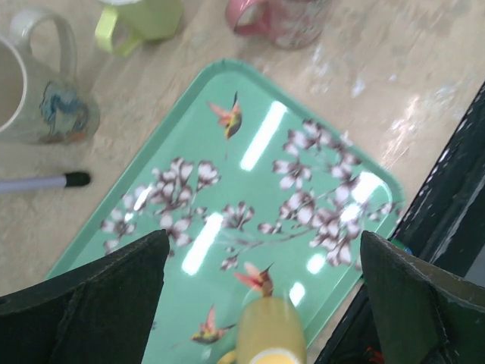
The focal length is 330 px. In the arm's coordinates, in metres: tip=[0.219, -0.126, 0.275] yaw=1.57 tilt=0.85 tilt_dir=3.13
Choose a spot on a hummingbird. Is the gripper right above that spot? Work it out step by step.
Hummingbird: pixel (257, 280)
Where the gripper would land: (270, 205)
Gap right in the picture: about -0.016 m
Gap up in the picture: about -0.095 m
Picture right, in the arm's axes = (cos(yaw), sin(yaw)) = (cos(1.57), sin(1.57)) = (0.001, 1.000)
Picture up, in the arm's axes = (-sin(yaw), cos(yaw)) = (-1.000, 0.001)
Move = gap right * picture right + gap up * picture up = -0.016 * (0.001, 1.000) + (-0.095) * (-1.000, 0.001) = (0.095, -0.016) m
Target = tip + move = (0.219, -0.126) + (0.095, -0.016) = (0.314, -0.142) m
Length of the move = sqrt(0.095^2 + (-0.016)^2) = 0.096 m
Lined up (within 0.02 m)? 0.096 >= 0.02, so no
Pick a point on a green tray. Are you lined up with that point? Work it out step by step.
Green tray: pixel (264, 195)
Where the gripper would land: (270, 205)
Gap right in the picture: about -0.007 m
Gap up in the picture: about 0.012 m
Picture right, in the arm's axes = (cos(yaw), sin(yaw)) = (cos(1.57), sin(1.57)) = (0.001, 1.000)
Picture up, in the arm's axes = (-sin(yaw), cos(yaw)) = (-1.000, 0.001)
Move = gap right * picture right + gap up * picture up = -0.007 * (0.001, 1.000) + 0.012 * (-1.000, 0.001) = (-0.012, -0.007) m
Target = tip + move = (0.219, -0.126) + (-0.012, -0.007) = (0.207, -0.133) m
Length of the move = sqrt((-0.012)^2 + (-0.007)^2) = 0.014 m
Lined up (within 0.02 m)? 0.014 < 0.02, so yes
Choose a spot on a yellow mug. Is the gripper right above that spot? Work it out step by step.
Yellow mug: pixel (150, 17)
Where the gripper would land: (270, 205)
Gap right in the picture: about -0.122 m
Gap up in the picture: about 0.196 m
Picture right, in the arm's axes = (cos(yaw), sin(yaw)) = (cos(1.57), sin(1.57)) = (0.001, 1.000)
Picture up, in the arm's axes = (-sin(yaw), cos(yaw)) = (-1.000, 0.001)
Move = gap right * picture right + gap up * picture up = -0.122 * (0.001, 1.000) + 0.196 * (-1.000, 0.001) = (-0.196, -0.122) m
Target = tip + move = (0.219, -0.126) + (-0.196, -0.122) = (0.023, -0.248) m
Length of the move = sqrt((-0.196)^2 + (-0.122)^2) = 0.231 m
Lined up (within 0.02 m)? 0.231 >= 0.02, so no
